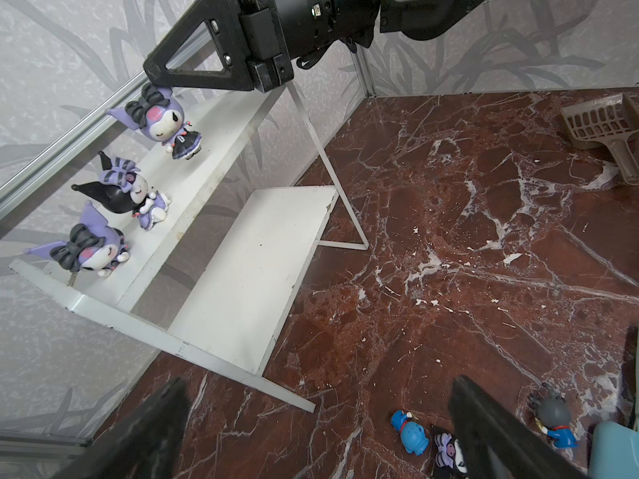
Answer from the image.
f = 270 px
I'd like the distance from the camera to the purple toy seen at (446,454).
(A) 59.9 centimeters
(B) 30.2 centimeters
(B)
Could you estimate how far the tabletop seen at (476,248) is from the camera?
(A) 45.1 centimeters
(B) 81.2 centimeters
(A)
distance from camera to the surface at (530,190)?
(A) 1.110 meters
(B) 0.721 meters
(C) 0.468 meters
(C)
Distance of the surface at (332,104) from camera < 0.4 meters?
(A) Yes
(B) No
(B)
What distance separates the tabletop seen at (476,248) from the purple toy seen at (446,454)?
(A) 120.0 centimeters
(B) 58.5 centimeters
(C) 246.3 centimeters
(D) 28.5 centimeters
(D)
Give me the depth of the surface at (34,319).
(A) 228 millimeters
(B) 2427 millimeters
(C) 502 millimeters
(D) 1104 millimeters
(C)
